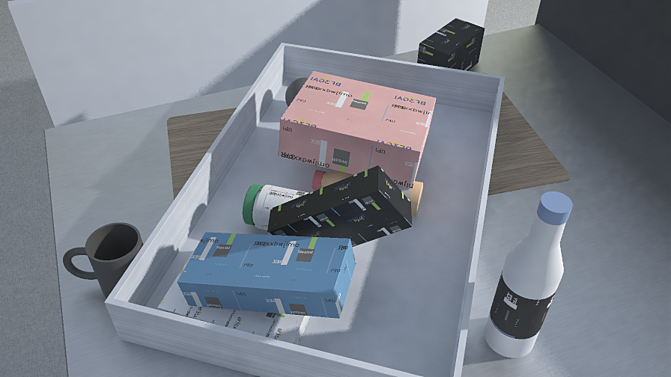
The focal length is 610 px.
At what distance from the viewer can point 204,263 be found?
732 mm

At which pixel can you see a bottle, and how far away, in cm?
[529,280], 63.5 cm

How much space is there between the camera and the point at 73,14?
3.783ft

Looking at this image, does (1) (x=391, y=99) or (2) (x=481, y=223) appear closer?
(2) (x=481, y=223)

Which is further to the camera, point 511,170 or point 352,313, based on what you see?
point 511,170

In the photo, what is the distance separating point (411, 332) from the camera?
749 millimetres

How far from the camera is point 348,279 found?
2.347 feet

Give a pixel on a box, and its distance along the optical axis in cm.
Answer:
(356, 127), 85.3 cm

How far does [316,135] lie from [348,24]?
0.630 metres

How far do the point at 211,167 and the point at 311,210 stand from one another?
22.8cm

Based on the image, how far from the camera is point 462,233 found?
34.23 inches

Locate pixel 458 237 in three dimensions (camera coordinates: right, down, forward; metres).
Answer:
(0.174, 0.069, 0.864)

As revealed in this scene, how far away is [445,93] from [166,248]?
1.833 ft

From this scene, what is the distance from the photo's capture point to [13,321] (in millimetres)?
1501

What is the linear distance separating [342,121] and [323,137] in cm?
3.8

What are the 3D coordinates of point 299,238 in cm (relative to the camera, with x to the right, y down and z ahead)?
(-4.3, 6.1, 73.5)

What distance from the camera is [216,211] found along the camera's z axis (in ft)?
2.950

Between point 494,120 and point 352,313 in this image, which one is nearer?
point 352,313

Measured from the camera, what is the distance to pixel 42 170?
75.11 inches
